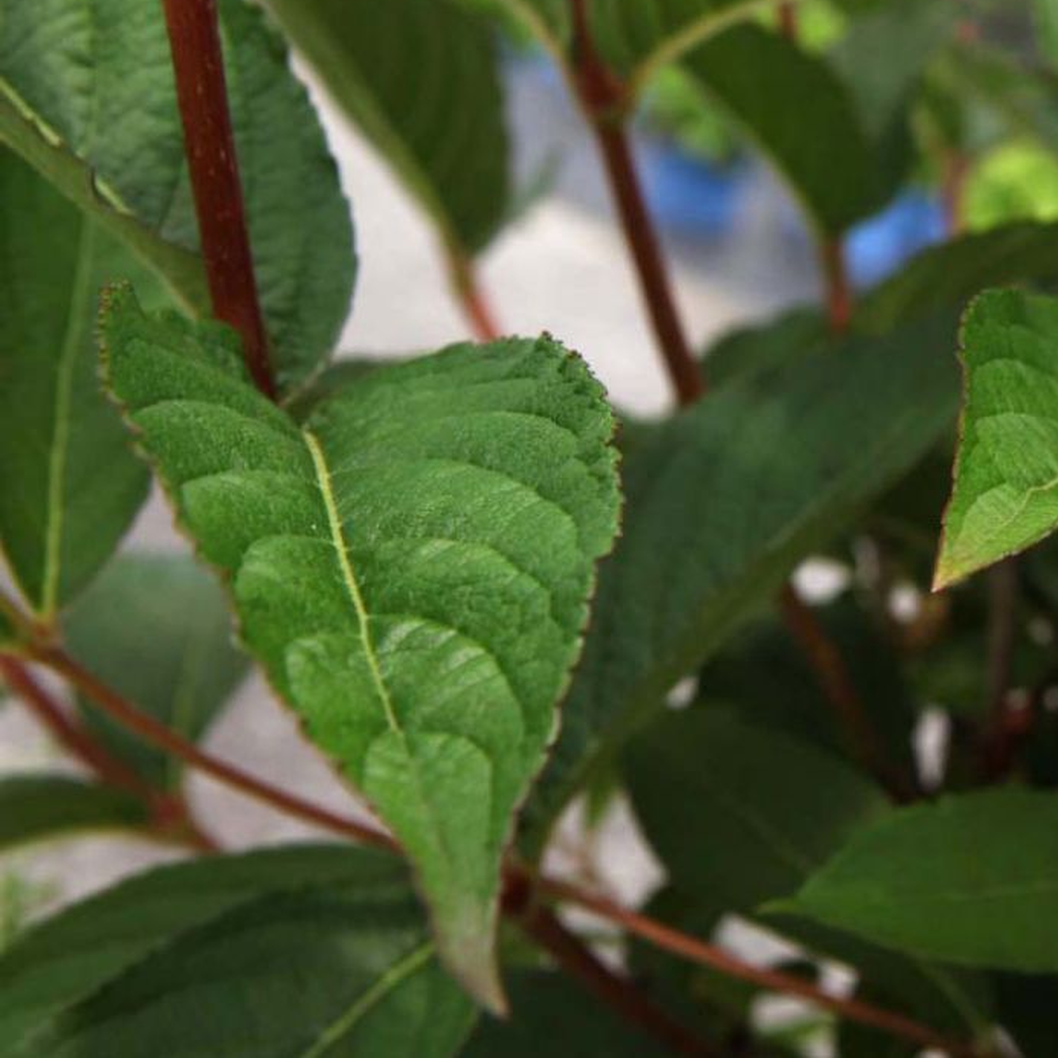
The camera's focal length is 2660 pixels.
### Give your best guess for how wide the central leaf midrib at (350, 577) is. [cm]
0.1 cm

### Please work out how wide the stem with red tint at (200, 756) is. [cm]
0.2 cm

